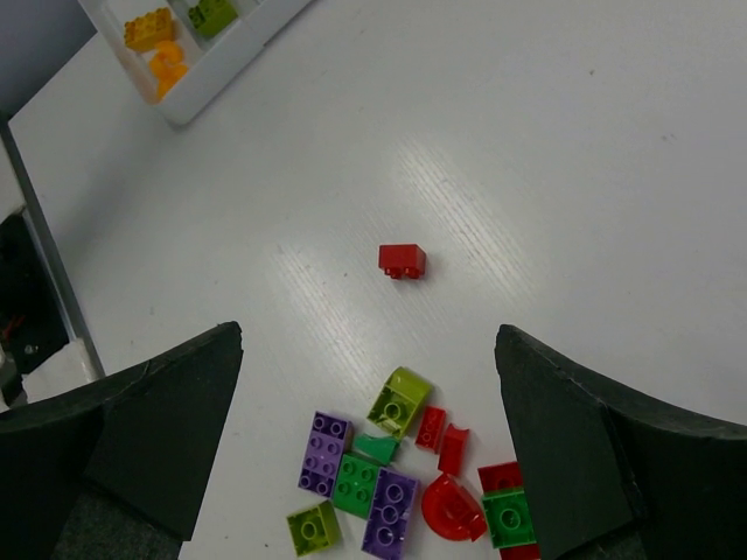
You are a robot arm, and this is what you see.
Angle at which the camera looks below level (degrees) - 67°
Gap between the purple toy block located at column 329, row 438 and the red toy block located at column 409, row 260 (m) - 0.12 m
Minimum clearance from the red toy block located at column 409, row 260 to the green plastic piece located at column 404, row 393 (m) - 0.07 m
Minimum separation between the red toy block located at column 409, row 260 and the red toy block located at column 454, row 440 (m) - 0.12 m
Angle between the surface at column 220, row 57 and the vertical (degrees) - 1°
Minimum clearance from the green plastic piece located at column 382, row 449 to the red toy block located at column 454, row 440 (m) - 0.03 m
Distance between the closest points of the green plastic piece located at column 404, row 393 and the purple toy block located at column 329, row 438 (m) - 0.02 m
